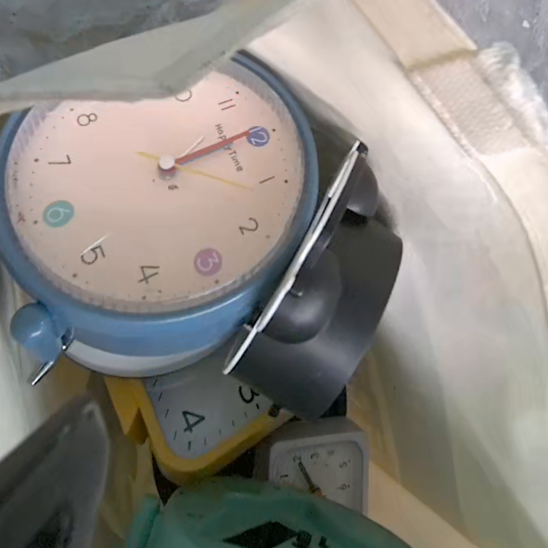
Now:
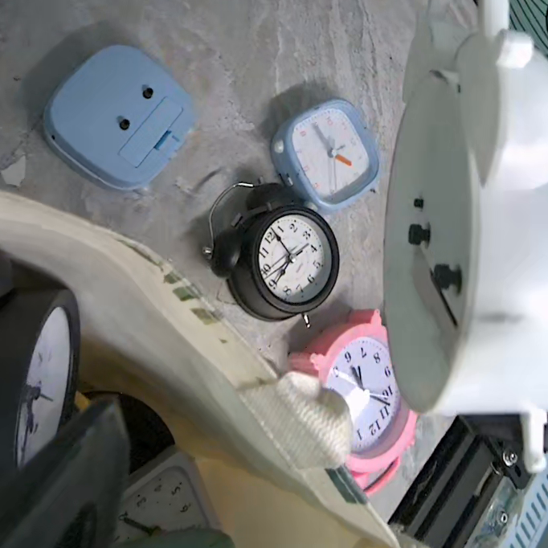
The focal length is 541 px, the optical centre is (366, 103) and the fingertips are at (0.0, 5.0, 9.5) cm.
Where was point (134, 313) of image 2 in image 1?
[461, 300]
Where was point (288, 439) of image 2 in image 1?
out of view
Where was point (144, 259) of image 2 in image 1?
out of view
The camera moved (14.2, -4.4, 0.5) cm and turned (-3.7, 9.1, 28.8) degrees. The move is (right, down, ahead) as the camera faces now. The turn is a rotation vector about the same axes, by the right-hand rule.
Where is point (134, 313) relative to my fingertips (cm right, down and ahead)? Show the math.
Match in image 1: (461, 300)
Lens distortion: small
Without the rotation = (461, 300) rotated by (3.7, -9.1, -28.8) degrees = (447, 212)
Parallax in x = 447 - 134 = 313 px
Pixels from centre = 447 - 366 = 81 px
Depth = (focal length · move right - pixels from centre · move ahead) / parallax = (541 · 14.2 - 81 · 0.5) / 313 = (7682.2 - 40.5) / 313 = 7641.7 / 313 = 24.4 cm
Right of the camera ≈ -10.4 cm
Down from the camera ≈ 8.9 cm
From the fingertips = (right, down, depth) - fingertips = (-10.4, 8.9, 24.4) - (0.0, 5.0, 9.5) = (-10.4, 3.9, 14.9) cm
Between the fingers? no
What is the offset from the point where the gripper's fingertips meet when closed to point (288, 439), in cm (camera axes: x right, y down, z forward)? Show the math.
Match in image 1: out of view, so can't triangulate
Depth by eye ≈ 21.1 cm
Right of the camera ≈ -3.0 cm
Down from the camera ≈ 12.2 cm
From the fingertips = (right, down, depth) - fingertips = (-3.0, 12.2, 21.1) - (0.0, 5.0, 9.5) = (-3.0, 7.2, 11.6) cm
Between the fingers? no
